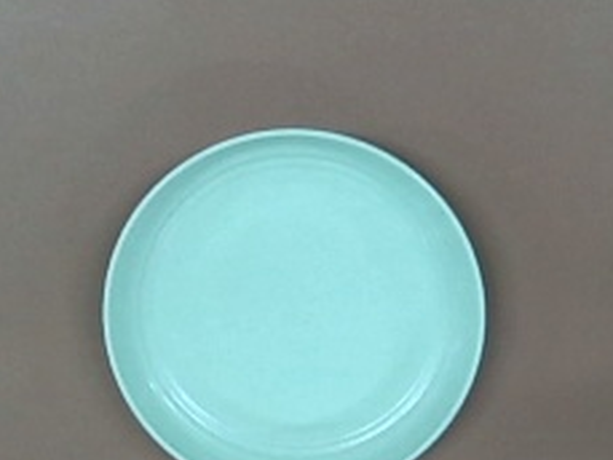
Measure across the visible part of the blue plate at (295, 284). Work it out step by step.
True size: about 19.7 cm
Edge pixels: (105, 314), (483, 314)
Size in the image = 483 - 105 = 378 px
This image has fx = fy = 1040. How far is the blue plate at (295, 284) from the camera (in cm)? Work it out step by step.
Distance = focal length * true size / size in the image = 1040 * 19.7 / 378 = 54.2 cm
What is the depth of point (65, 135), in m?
0.547
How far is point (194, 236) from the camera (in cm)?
54.8
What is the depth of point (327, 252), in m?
0.551
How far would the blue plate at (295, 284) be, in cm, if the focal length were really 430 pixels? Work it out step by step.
Distance = focal length * true size / size in the image = 430 * 19.7 / 378 = 22.4 cm
